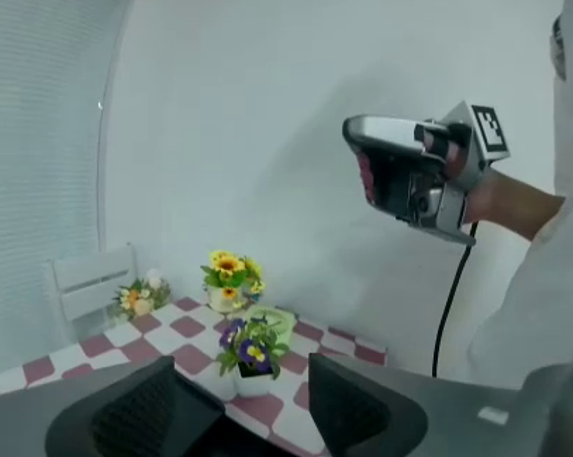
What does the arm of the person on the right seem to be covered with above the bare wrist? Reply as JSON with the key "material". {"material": "fabric"}
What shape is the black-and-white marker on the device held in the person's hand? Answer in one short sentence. The marker is square.
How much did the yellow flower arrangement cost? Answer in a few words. Can't tell from the photo.
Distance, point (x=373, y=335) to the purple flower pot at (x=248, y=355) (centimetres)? About 45.3cm.
